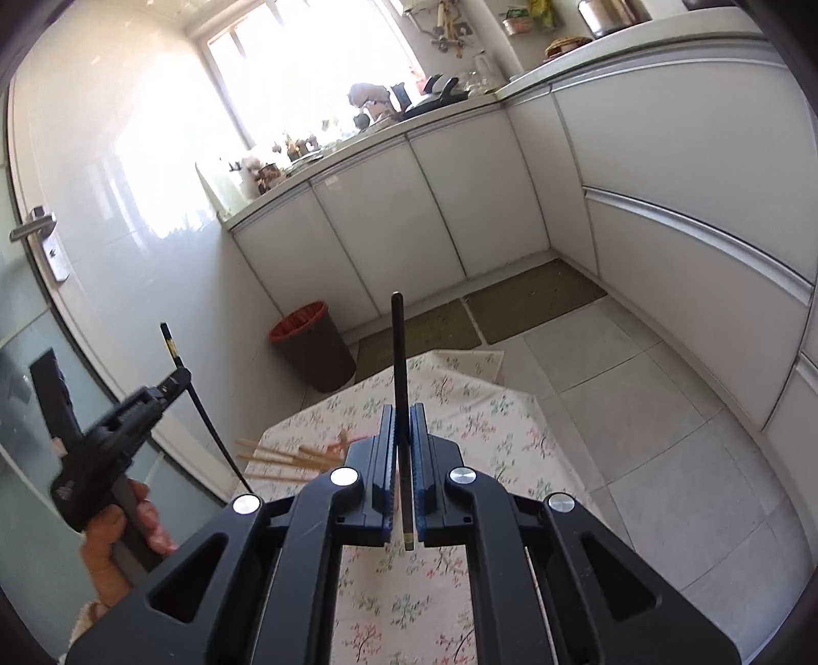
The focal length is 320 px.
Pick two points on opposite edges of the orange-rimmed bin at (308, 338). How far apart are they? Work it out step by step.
Real size ≈ 22.8 cm
Edges: (289, 363), (342, 337)
Apparent size = √((342 − 289)² + (363 − 337)²) = 59 px
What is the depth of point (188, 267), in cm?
84.5
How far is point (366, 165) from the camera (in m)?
1.045
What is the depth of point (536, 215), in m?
1.161
